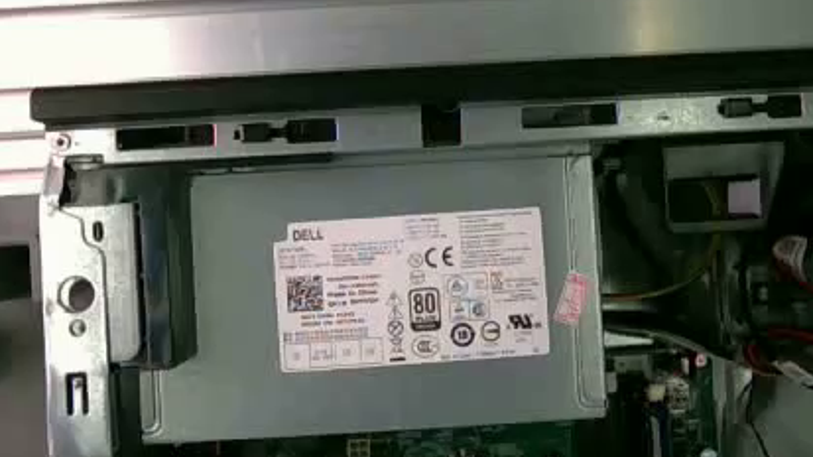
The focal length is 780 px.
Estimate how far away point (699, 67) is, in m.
0.22
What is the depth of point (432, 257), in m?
0.22
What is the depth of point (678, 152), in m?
0.23
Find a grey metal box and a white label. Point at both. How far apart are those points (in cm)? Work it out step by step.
Grey metal box: at (229, 392), depth ≈ 22.2 cm
White label: at (426, 286), depth ≈ 22.4 cm
Offset in the image plane ≈ 6.4 cm
Depth offset = 22.4 - 22.2 = 0.2 cm
Distance = √(offset in the image plane² + depth offset²) = √(6.4² + 0.2²) = 6.4 cm
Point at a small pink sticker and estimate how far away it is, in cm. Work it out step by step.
Pixel: (571, 304)
Opposite edges: (564, 324), (581, 274)
Size in pixels = √((581 - 564)² + (324 - 274)²) = 53 px
True size ≈ 1.5 cm
Distance from the camera = focal length · true size / size in pixels = 780 · 1.5 / 53 = 22.1 cm
